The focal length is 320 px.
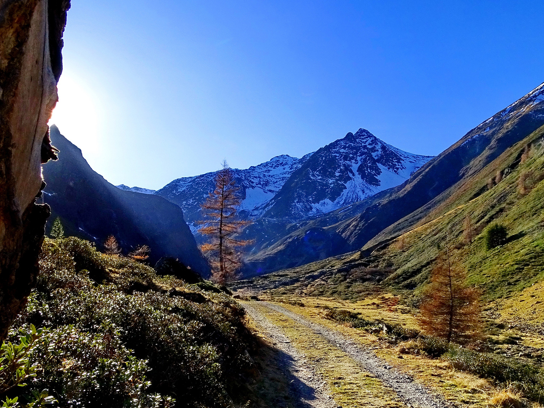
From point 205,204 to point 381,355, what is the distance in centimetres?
2095

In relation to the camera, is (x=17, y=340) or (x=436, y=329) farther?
(x=436, y=329)

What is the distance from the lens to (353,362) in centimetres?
1304

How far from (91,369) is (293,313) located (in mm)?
23001

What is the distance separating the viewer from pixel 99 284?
33.5ft

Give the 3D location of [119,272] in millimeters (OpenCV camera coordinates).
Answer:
(-7067, 3140, 14249)

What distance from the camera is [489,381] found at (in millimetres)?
11022

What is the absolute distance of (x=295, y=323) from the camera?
2083 cm

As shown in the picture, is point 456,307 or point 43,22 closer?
point 43,22

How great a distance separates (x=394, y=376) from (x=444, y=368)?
220 centimetres

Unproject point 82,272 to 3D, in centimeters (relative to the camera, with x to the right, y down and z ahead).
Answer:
(-649, 236, 1046)

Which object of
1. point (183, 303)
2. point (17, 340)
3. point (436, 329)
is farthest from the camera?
point (436, 329)

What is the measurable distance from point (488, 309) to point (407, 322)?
12079 mm

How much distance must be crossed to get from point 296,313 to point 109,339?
2224 centimetres

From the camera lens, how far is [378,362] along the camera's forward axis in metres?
13.3

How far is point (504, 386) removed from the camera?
1057cm

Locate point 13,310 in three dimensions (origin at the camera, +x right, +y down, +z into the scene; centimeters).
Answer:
(-228, 94, 264)

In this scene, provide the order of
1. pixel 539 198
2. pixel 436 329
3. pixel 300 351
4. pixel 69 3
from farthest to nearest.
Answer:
1. pixel 539 198
2. pixel 436 329
3. pixel 300 351
4. pixel 69 3

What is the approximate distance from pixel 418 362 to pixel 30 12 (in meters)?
15.3

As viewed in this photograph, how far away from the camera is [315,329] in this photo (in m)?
19.2

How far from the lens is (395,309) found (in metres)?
50.3

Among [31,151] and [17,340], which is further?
[17,340]

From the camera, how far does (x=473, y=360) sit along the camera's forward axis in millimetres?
12386
